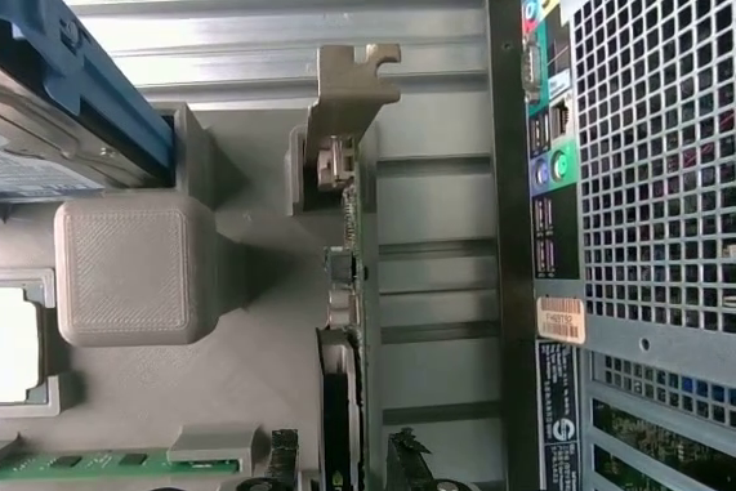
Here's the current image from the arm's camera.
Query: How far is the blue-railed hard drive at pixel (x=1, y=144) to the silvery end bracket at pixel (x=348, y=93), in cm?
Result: 9.6 cm
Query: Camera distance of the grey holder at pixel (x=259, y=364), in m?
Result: 0.238 m
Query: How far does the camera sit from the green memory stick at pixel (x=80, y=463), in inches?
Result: 8.7 in
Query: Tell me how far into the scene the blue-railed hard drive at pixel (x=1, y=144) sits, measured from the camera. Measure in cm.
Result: 13.6 cm
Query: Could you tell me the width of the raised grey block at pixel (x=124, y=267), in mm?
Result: 30 mm
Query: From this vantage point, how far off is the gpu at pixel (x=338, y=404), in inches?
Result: 6.4 in
